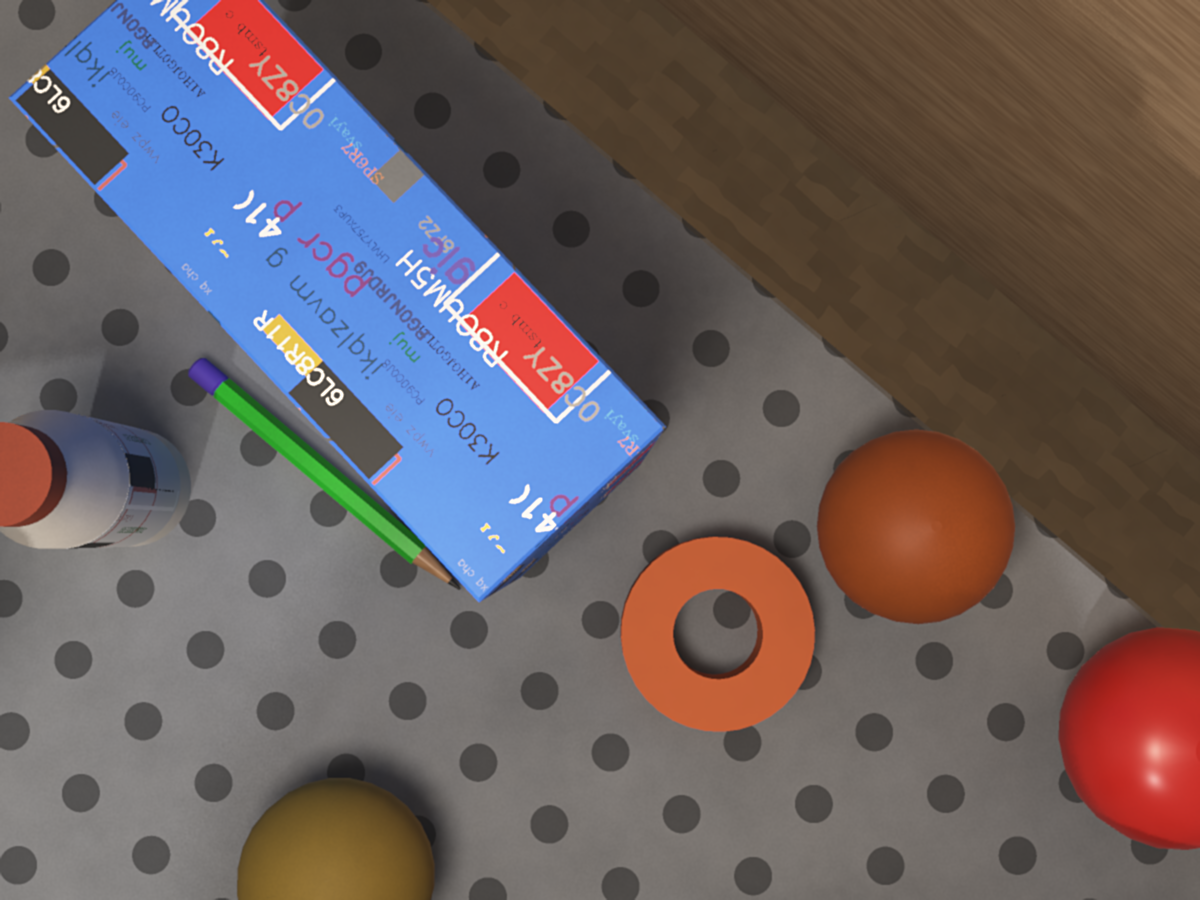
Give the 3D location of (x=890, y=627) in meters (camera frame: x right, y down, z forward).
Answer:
(0.107, 0.065, 0.564)

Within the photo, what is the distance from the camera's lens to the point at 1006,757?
56.1 centimetres

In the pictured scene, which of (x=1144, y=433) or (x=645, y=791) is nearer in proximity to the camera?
(x=645, y=791)

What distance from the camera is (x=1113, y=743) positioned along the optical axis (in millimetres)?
504

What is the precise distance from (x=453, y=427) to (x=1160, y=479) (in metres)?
0.99

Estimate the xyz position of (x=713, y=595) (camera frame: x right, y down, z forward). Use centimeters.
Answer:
(4.2, 5.4, 56.4)

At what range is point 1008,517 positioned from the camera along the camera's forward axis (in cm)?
51.3

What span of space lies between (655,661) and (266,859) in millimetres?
148

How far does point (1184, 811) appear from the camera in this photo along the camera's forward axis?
19.58 inches

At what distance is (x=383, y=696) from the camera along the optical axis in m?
0.56

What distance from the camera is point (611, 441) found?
36.2 centimetres

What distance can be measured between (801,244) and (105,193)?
92.4 centimetres

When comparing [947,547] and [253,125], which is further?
[947,547]

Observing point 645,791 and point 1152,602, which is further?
point 1152,602

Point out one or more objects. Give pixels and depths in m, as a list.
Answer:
- bottle [87,482]: 0.464 m

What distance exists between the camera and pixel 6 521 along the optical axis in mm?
438

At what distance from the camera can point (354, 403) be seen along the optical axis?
36.3 cm

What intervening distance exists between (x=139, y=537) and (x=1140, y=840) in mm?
358
